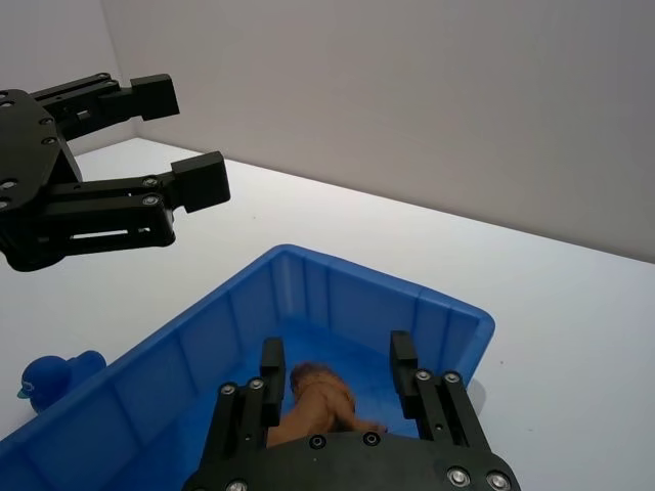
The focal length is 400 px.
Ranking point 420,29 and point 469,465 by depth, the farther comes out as point 420,29.
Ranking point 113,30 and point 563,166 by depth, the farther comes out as point 113,30.
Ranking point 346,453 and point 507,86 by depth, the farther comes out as point 507,86.
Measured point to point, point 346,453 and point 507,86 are 420 mm apart.
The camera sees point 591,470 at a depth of 245 mm.
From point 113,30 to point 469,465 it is 826 mm.
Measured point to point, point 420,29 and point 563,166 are 211 mm apart.
